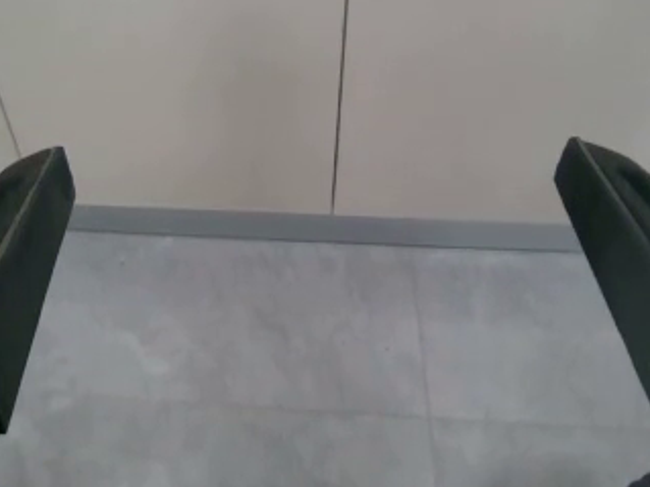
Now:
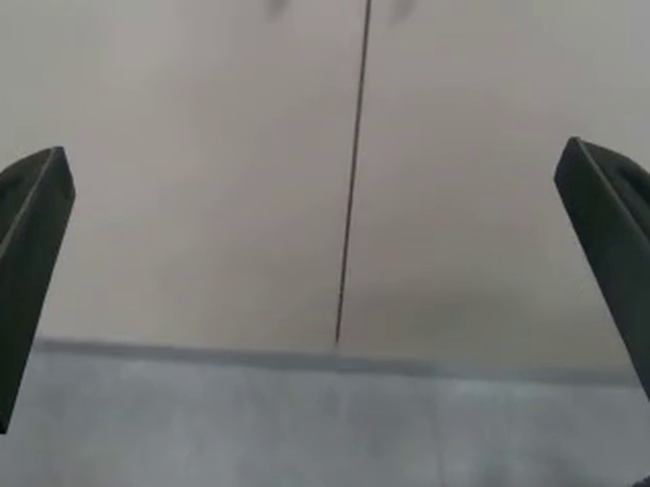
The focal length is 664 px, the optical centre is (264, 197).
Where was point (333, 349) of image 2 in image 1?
[329, 208]
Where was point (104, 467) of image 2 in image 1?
[144, 304]
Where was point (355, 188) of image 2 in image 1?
[345, 47]
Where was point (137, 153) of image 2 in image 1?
[183, 16]
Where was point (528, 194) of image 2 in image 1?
[475, 52]
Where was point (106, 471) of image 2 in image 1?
[145, 307]
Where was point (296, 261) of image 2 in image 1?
[300, 116]
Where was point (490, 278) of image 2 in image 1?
[451, 131]
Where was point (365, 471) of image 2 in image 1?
[356, 310]
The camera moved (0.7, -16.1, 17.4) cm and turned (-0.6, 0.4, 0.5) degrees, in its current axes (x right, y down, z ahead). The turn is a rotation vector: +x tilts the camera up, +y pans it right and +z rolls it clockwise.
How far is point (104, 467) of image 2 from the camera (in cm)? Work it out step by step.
In image 1: (144, 304)
Lens distortion: small
Without the rotation = (144, 304) rotated by (0.6, -0.4, -0.5) degrees = (140, 298)
Disparity in y = 298 - 467 = -169 px
Pixels from centre = 298 - 197 = 101 px
Depth = (focal length * move down - pixels from centre * move ahead) / disparity = (664 * (-16.1) - 101 * 17.4) / (-169) = (-10690.4 - 1757.4) / (-169) = -12447.8 / (-169) = 73.7 cm
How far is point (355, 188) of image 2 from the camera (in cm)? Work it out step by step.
In image 1: (345, 47)
Lens distortion: small
Without the rotation = (345, 47) rotated by (0.6, -0.4, -0.5) degrees = (339, 39)
Disparity in y = 39 - 188 = -149 px
Pixels from centre = 39 - 197 = -158 px
Depth = (focal length * move down - pixels from centre * move ahead) / disparity = (664 * (-16.1) - (-158) * 17.4) / (-149) = (-10690.4 - (-2749.2)) / (-149) = -7941.2 / (-149) = 53.3 cm
